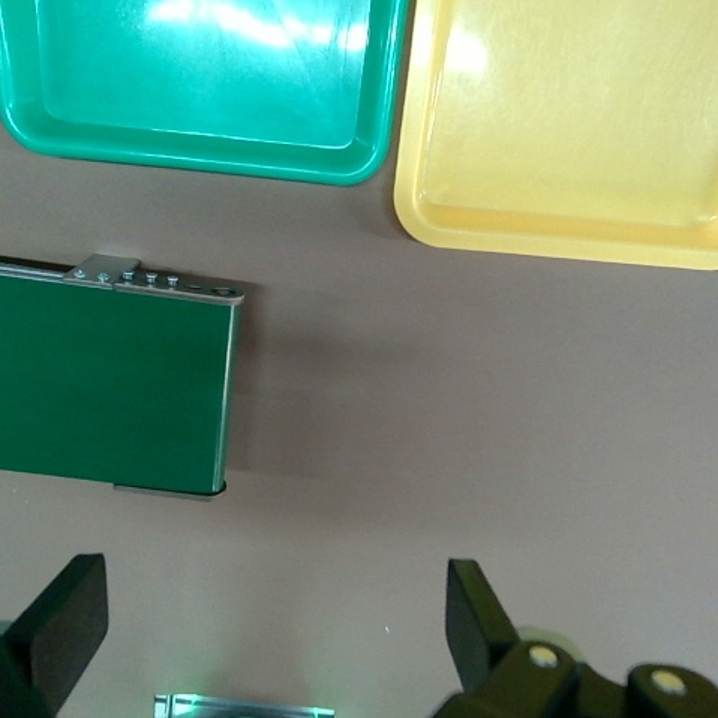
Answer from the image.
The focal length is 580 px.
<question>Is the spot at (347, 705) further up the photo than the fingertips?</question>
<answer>No.</answer>
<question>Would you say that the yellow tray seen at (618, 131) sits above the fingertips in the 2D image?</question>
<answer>Yes.</answer>
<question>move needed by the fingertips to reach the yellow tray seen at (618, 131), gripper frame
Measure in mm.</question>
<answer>Right by 216 millimeters / up by 189 millimeters / forward by 250 millimeters.</answer>
